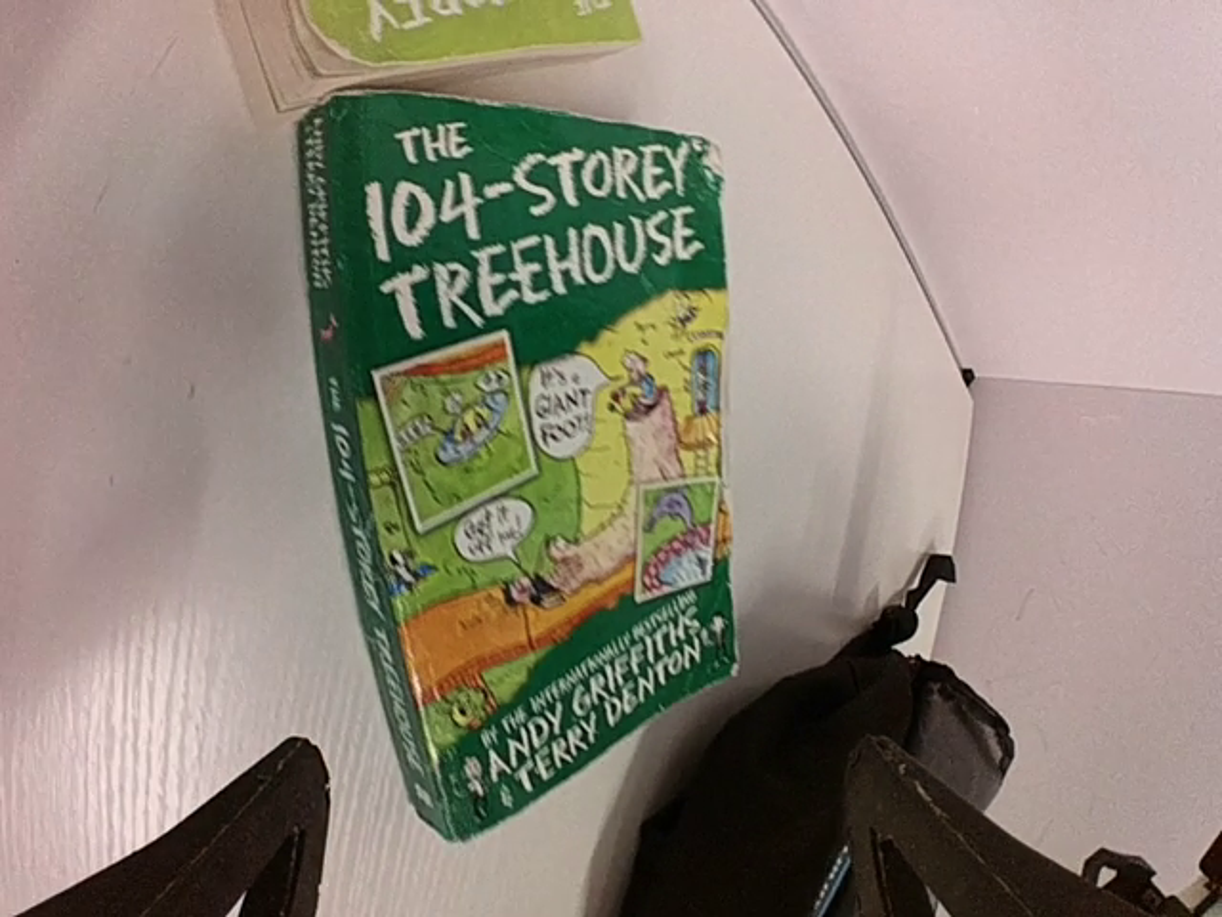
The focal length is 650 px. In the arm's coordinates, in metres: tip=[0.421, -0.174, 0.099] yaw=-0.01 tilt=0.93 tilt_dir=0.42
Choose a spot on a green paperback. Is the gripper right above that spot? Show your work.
Green paperback: at (545, 440)
Spot straight below the gripper: (320, 629)
Gap right in the picture ≈ 0.055 m
Gap up in the picture ≈ 0.046 m
Picture right, in the arm's axes = (cos(yaw), sin(yaw)) = (cos(-0.01), sin(-0.01)) = (1.000, -0.010)
Picture up, in the arm's axes = (-sin(yaw), cos(yaw)) = (0.010, 1.000)
Move = gap right × picture right + gap up × picture up = 0.055 × (1.000, -0.010) + 0.046 × (0.010, 1.000) = (0.055, 0.045) m
Goal = tip + move = (0.421, -0.174) + (0.055, 0.045) = (0.476, -0.129) m
Distance to move = √(0.055² + 0.045²) = 0.071 m
Lined up (within 0.02 m)? 0.071 ≥ 0.02, so no
